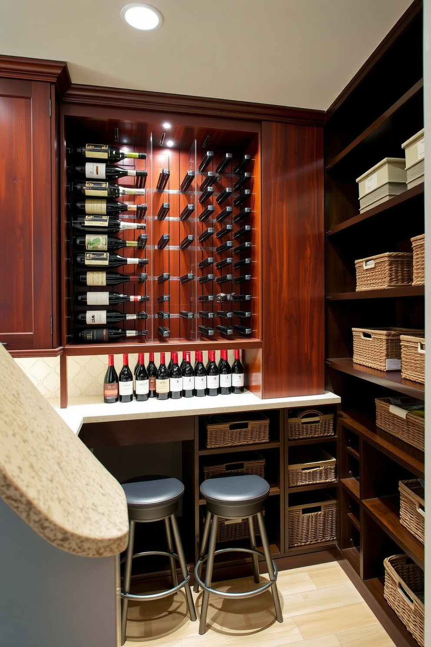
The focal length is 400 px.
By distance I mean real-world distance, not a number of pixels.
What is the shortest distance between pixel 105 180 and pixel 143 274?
1.90ft

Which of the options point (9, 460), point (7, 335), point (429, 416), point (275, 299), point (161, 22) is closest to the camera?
point (9, 460)

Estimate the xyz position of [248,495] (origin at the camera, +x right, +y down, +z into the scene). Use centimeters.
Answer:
(15, 80, 184)

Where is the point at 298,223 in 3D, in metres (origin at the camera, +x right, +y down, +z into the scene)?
(0.49, -0.59, 2.33)

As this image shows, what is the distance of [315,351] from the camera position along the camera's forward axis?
7.82 ft

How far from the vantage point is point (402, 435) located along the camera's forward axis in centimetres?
188

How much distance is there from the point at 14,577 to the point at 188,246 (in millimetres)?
2198

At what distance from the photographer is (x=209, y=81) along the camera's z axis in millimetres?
2002

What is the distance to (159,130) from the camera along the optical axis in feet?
7.45

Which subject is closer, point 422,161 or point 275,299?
point 422,161

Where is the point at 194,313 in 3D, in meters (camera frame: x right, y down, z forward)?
(-0.13, -0.06, 2.43)

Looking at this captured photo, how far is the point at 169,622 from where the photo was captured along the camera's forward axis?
192 centimetres

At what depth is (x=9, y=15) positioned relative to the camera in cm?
154

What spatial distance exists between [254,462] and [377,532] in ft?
2.35

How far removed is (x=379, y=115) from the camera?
93.0 inches

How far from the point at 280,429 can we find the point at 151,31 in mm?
2018

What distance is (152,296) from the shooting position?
2357mm

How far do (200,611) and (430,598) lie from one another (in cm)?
137

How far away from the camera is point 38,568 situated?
0.42 metres

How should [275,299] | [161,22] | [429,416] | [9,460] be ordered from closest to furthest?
[9,460] < [429,416] < [161,22] < [275,299]

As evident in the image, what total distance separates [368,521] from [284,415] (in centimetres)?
67

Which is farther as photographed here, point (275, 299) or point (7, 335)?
point (275, 299)

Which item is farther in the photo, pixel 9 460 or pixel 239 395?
pixel 239 395
